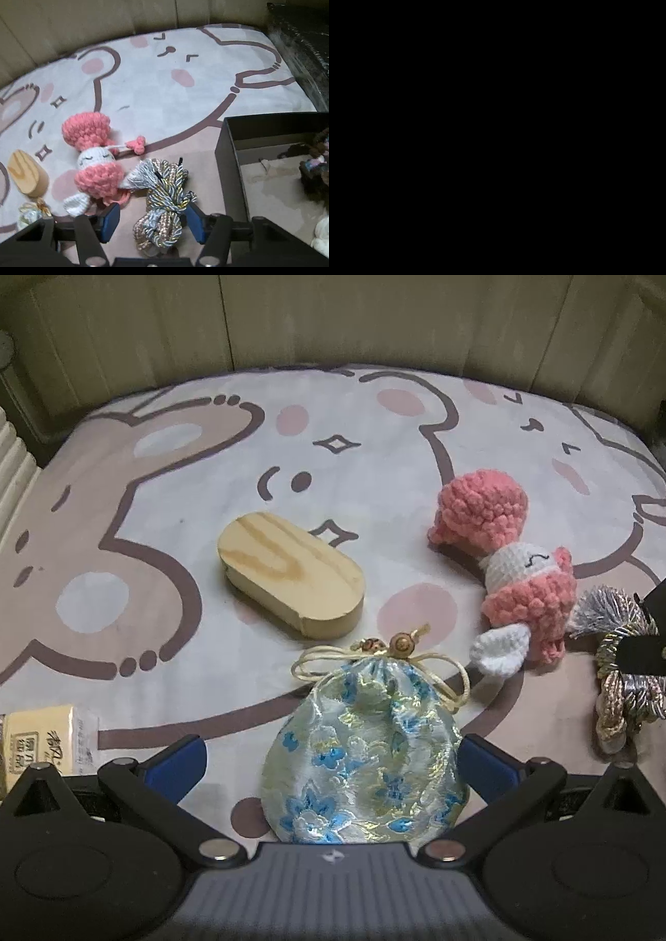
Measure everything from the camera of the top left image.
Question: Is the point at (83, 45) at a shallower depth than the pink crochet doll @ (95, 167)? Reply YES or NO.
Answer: NO

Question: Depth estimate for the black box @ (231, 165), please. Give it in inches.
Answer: Roughly 6.4 in.

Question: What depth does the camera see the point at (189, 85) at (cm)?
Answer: Roughly 28.8 cm.

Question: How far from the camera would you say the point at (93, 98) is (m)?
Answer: The point at (93, 98) sits about 0.297 m away.

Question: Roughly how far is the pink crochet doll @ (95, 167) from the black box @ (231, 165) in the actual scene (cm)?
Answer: Looks like 12.9 cm.

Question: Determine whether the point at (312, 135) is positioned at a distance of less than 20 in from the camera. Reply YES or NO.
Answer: YES

